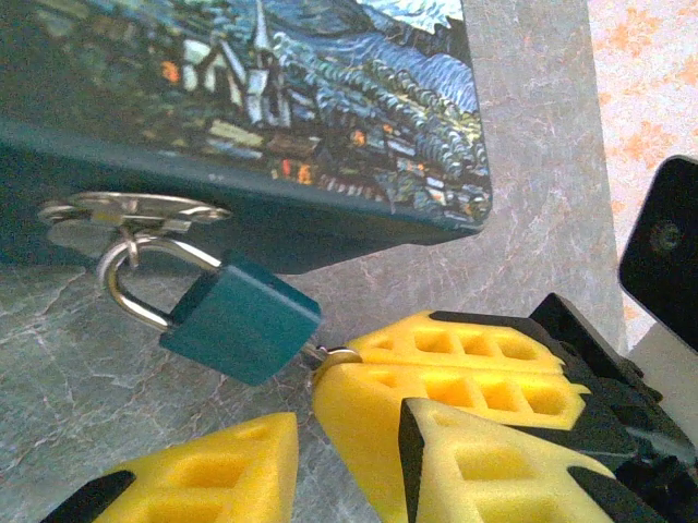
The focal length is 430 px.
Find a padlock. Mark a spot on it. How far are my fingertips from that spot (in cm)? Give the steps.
Where the fingertips would meet: pixel (349, 421), depth ≈ 9.4 cm
Padlock: pixel (241, 321), depth ≈ 8.5 cm
Forward = object depth − fingertip depth = 8.5 − 9.4 = -0.9 cm
Right of the fingertips ≈ -2.1 cm
Down from the fingertips ≈ -2.3 cm
Straight-line distance = √(forward² + right² + down²) = √((-0.9)² + (-2.1)² + (-2.3)²) = 3.2 cm
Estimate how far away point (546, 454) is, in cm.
6.6
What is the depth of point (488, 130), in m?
0.304
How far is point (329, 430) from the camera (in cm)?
10.7
